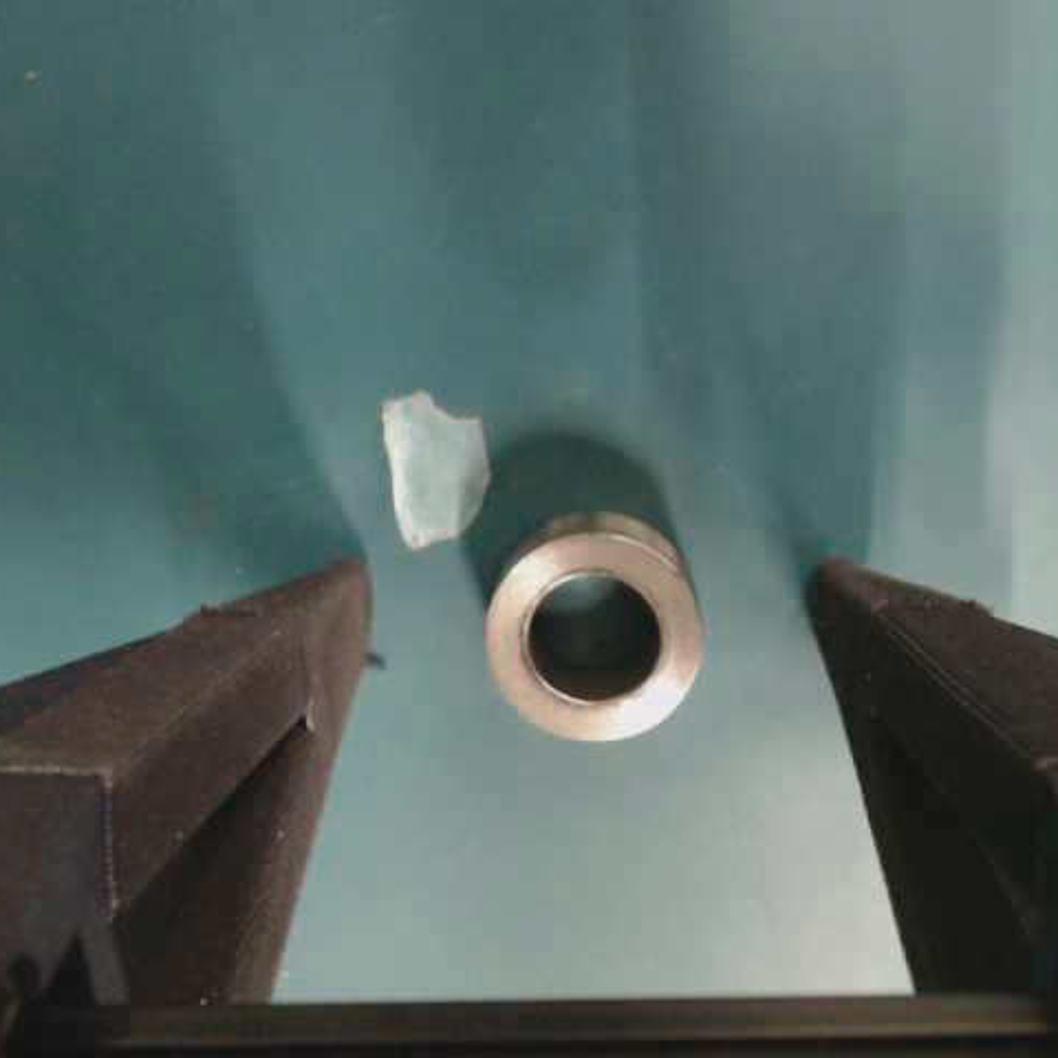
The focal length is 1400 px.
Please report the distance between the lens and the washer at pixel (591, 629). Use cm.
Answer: Close to 17.0 cm.
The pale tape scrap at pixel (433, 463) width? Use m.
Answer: Best guess: 0.012 m.
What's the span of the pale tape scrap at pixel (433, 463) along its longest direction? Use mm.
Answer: I'd put the pale tape scrap at pixel (433, 463) at 18 mm.
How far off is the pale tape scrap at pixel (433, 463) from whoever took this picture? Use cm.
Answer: That's 16.8 cm.
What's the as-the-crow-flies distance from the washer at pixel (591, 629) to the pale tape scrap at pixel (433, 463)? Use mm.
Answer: Close to 28 mm.
